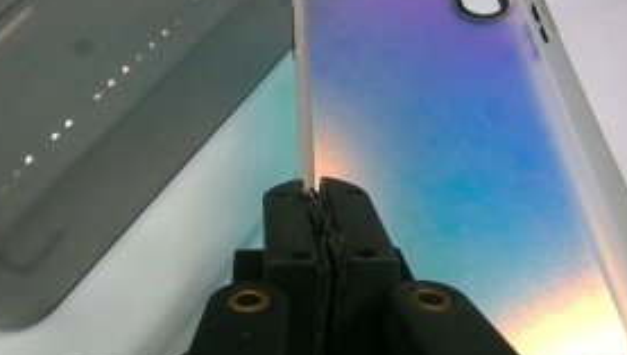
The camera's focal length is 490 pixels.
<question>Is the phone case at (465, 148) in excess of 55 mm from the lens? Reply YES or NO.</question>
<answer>YES</answer>
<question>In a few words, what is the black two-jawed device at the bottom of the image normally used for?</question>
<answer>Gripping and holding objects</answer>
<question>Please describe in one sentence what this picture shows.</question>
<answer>A black gripper is positioned above a pale surface, in front of an iridescent blue, purple and orange item resembling a phone case on the right, with a dark grey, round-cornered object bearing a row of bright dots on the left.</answer>
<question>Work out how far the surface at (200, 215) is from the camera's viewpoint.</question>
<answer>184 mm</answer>
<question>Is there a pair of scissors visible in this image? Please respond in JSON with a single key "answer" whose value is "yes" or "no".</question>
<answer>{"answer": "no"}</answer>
